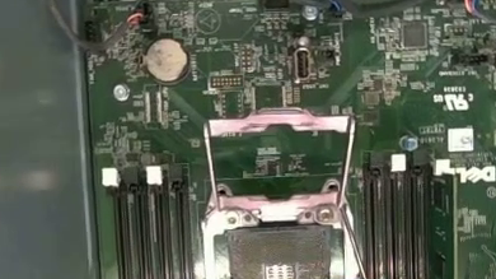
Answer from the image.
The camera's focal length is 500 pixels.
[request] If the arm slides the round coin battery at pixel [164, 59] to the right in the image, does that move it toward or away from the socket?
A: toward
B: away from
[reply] A: toward
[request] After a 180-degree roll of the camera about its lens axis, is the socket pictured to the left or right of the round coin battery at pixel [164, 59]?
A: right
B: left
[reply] B: left
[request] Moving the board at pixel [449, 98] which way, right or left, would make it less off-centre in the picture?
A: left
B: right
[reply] A: left
